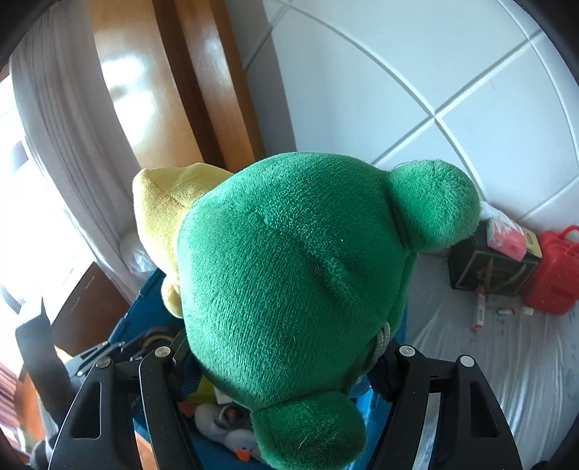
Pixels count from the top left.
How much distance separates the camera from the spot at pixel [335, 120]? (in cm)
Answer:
46.5 cm
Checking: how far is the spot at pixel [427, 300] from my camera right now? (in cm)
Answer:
51.7 cm
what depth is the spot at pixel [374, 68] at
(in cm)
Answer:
33.5 cm
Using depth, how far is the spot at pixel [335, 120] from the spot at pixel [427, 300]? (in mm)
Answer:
534 mm
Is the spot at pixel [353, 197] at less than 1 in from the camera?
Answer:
nope
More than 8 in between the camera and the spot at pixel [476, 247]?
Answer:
yep
